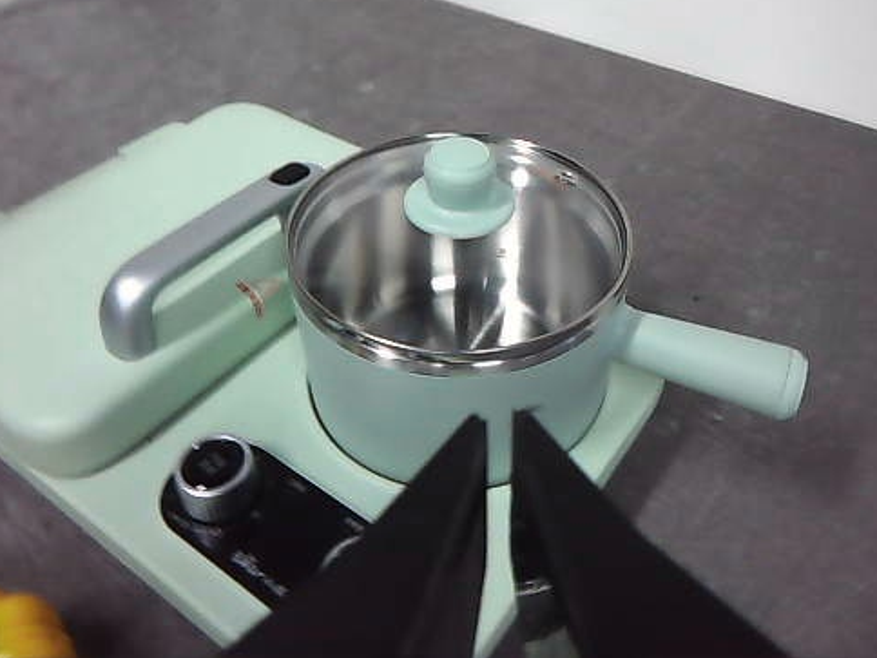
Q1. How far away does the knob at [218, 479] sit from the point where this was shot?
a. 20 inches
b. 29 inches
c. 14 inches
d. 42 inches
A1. c

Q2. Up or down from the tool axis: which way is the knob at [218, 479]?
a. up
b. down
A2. b

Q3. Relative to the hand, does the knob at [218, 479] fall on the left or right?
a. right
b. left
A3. b

